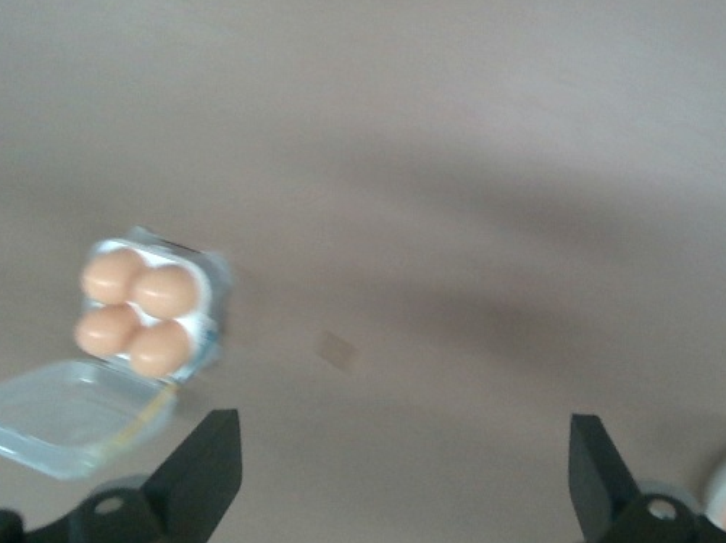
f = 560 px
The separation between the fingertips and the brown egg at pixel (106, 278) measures 34 cm.
